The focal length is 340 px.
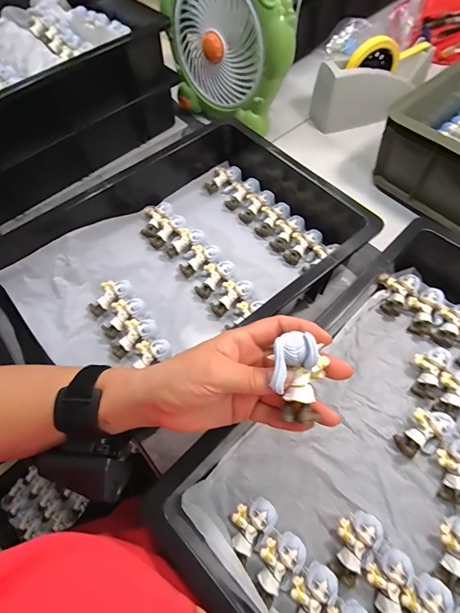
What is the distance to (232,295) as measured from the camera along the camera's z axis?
45.1 centimetres

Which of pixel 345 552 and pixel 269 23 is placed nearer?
pixel 345 552

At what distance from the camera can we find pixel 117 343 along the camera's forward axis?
1.434 ft

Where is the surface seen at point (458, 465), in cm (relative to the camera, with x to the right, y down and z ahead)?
(23.5, 16.4, 34.9)

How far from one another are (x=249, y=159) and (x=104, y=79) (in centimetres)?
25.0

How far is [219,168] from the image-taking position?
1.874 feet

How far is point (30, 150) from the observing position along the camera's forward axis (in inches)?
21.07

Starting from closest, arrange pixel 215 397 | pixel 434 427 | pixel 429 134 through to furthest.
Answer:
pixel 215 397
pixel 434 427
pixel 429 134

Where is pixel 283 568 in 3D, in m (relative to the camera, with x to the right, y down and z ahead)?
(0.049, 0.241, 0.311)

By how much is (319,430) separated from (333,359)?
18.0 cm

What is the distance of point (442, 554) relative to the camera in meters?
0.327

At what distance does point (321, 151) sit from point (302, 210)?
0.194 m

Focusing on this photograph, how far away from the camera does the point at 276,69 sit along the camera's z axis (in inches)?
20.56

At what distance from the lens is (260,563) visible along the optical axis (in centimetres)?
33.1

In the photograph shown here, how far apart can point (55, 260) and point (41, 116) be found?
0.759 feet

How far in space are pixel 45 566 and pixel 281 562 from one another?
0.216 meters

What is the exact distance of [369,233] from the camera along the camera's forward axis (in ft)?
1.344

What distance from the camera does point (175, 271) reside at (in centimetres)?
49.8

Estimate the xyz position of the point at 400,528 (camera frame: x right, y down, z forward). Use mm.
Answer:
(172, 225, 343)

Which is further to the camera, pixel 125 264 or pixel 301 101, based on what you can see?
pixel 301 101

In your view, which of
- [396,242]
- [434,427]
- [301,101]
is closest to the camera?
[434,427]

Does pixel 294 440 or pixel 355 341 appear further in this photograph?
pixel 355 341

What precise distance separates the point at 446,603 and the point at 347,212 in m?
0.459
